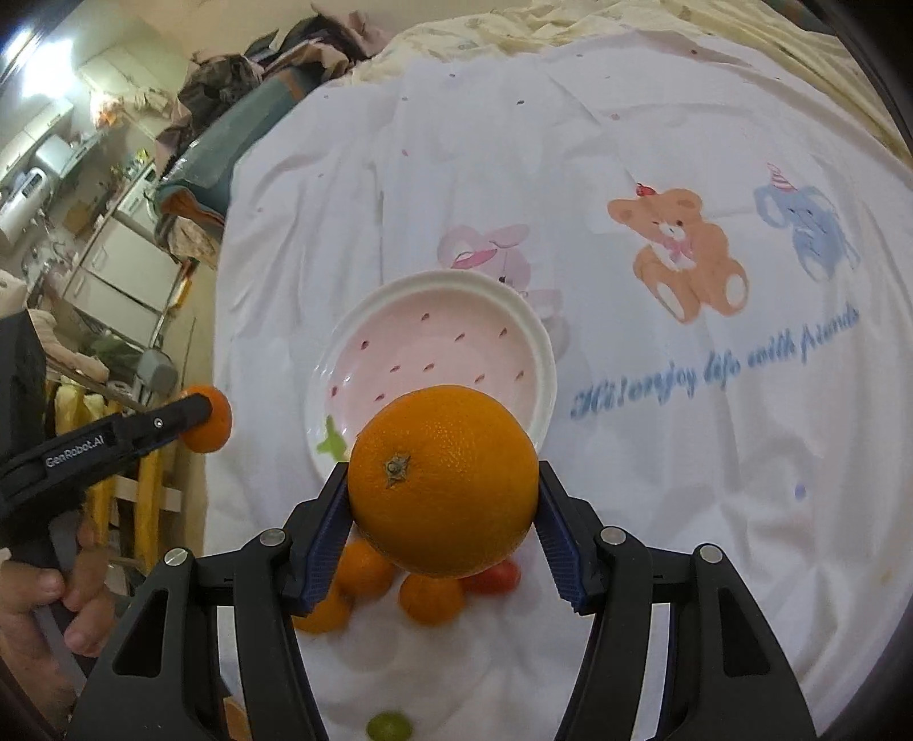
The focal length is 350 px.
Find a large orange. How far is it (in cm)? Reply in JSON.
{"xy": [445, 467], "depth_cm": 8.8}
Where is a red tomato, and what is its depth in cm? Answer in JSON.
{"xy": [499, 579], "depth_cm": 18.4}
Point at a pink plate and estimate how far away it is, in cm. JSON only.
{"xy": [435, 328], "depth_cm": 28.9}
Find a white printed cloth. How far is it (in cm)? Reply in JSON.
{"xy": [711, 258], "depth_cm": 20.2}
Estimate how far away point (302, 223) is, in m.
0.41
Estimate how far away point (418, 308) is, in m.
0.29
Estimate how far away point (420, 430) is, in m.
0.09
